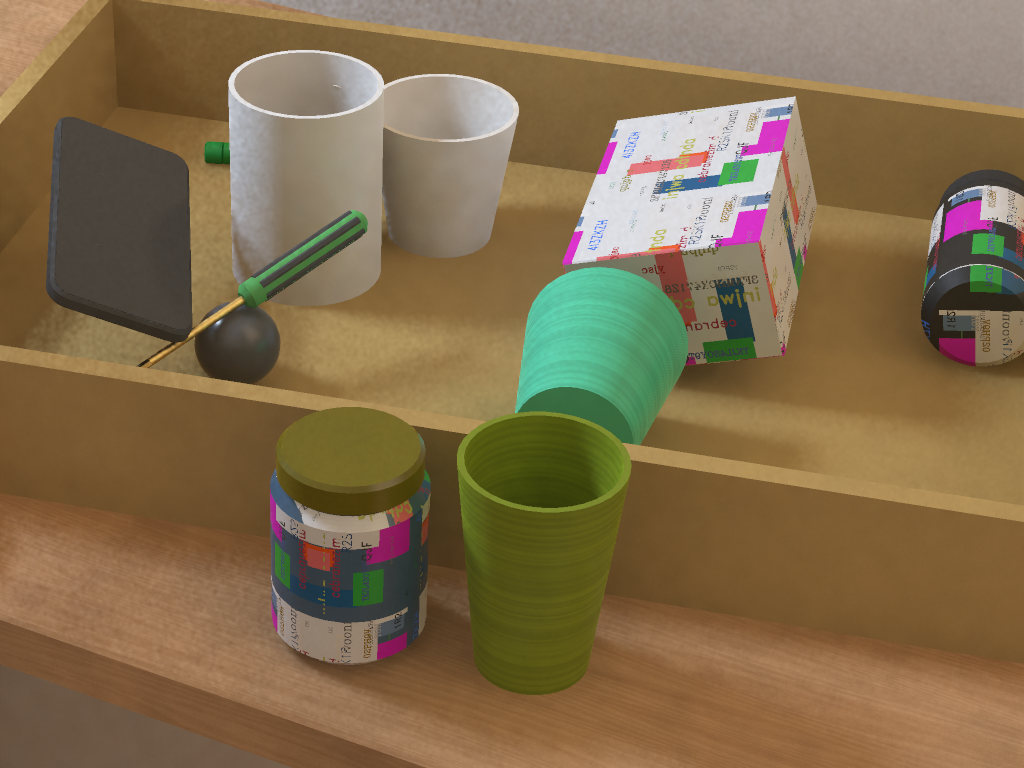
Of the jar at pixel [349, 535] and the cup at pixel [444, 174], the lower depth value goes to the jar.
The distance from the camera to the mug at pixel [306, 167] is 47.2 inches.
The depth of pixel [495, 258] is 51.0 inches.
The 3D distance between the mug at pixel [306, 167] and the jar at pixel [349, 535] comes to 11.7 inches.
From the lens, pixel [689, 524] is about 40.4 inches away.
